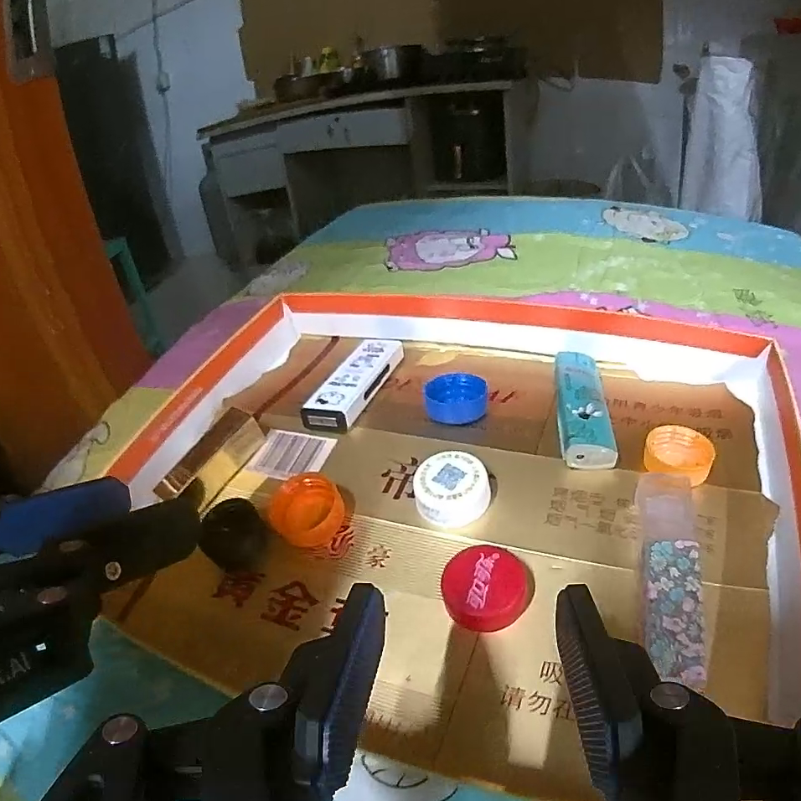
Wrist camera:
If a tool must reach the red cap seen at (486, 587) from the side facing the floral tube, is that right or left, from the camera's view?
Right.
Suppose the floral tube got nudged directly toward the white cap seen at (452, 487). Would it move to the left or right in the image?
Left.
